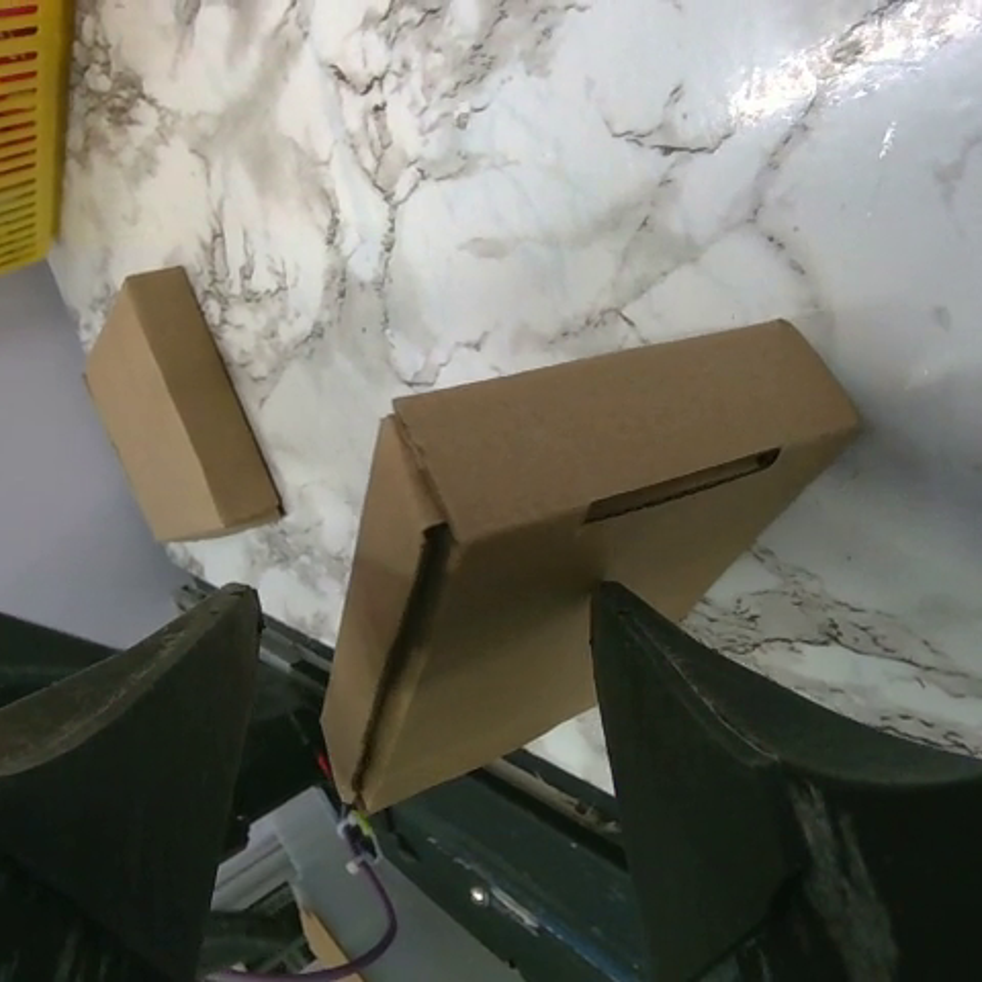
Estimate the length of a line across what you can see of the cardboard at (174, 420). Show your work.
Physical size: about 13.3 cm
Opposite edges: (118, 290), (223, 533)
Size in the image = sqrt((223 - 118)^2 + (533 - 290)^2) = 265 px
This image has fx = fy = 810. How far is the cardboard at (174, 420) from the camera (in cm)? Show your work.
Distance = focal length * physical size / size in the image = 810 * 13.3 / 265 = 40.7 cm
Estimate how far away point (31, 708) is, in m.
0.089
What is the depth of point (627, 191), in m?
0.170
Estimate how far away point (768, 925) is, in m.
0.067
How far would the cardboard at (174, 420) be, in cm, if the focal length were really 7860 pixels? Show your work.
Distance = focal length * physical size / size in the image = 7860 * 13.3 / 265 = 394.5 cm
